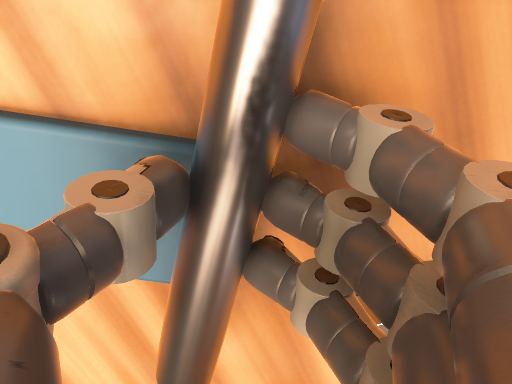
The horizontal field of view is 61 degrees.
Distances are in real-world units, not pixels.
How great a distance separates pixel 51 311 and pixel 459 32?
17.0 centimetres

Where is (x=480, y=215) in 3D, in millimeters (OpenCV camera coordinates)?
(42, 4, 82)

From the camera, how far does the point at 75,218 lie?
11.3 centimetres

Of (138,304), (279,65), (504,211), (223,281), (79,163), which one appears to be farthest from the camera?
(138,304)

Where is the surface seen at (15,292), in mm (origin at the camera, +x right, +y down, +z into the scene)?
(-50, 21, 91)

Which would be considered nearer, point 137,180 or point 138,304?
point 137,180

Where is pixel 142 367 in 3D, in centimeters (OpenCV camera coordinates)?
(-7.1, 11.0, 27.2)

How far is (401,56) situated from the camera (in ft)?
0.571

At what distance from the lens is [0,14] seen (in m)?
0.169

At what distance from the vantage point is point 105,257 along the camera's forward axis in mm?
116

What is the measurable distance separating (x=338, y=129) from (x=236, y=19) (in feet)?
0.136

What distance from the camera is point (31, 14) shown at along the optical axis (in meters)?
0.169

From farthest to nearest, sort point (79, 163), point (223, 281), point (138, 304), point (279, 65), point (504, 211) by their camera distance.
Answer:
point (138, 304) → point (79, 163) → point (223, 281) → point (279, 65) → point (504, 211)

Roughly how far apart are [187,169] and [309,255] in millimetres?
81

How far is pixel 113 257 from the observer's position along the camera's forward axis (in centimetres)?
11.8

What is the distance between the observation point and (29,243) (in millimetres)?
101

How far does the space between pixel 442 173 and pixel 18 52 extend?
0.549ft

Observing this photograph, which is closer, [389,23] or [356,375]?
[356,375]

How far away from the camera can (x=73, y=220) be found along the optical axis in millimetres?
113

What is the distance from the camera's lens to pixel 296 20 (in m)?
0.115

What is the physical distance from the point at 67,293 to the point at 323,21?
131 millimetres

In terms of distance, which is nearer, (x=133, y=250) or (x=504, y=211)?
(x=504, y=211)

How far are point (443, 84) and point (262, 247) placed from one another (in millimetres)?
101
